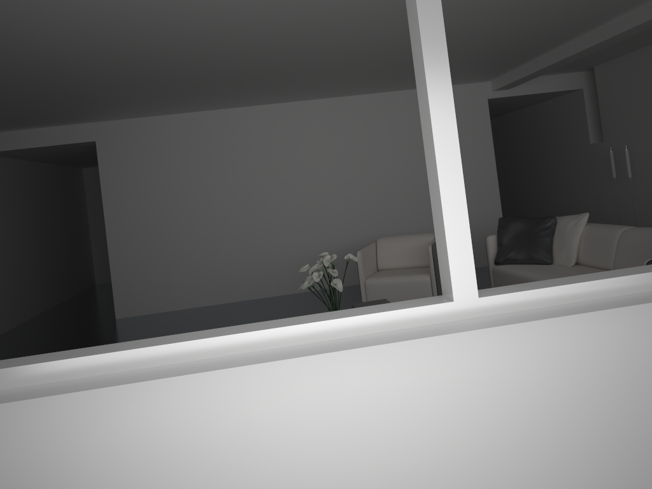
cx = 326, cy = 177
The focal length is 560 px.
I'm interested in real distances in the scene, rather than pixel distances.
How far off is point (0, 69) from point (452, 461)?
160 inches

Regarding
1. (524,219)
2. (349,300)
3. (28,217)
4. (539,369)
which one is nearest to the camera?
(539,369)

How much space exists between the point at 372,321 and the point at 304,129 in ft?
19.1

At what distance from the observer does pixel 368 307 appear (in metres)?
1.79

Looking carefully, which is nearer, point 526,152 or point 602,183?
point 602,183

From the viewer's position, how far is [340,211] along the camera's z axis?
292 inches

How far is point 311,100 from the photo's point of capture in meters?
7.42

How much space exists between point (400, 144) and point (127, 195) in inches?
142

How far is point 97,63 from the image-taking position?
173 inches

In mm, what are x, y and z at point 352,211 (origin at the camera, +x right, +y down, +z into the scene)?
(350, 449, 7435)

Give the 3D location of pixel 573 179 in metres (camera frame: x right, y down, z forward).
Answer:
(3.69, 0.03, 8.37)

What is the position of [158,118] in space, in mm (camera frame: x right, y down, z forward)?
(-2146, -759, 7200)

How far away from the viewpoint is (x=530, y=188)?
9744 mm

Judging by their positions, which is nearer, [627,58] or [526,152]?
[627,58]

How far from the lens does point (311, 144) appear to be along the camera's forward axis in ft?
24.3

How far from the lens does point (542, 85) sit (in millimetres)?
7785

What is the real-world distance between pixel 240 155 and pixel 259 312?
2059 millimetres

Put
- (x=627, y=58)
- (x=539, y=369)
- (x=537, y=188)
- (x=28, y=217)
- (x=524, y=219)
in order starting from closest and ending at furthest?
(x=539, y=369) < (x=524, y=219) < (x=627, y=58) < (x=28, y=217) < (x=537, y=188)

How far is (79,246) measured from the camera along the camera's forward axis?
10204 mm

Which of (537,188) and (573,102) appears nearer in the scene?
(573,102)

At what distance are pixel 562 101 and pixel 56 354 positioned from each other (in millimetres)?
8200

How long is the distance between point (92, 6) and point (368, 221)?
494 cm

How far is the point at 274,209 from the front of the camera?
7.32m
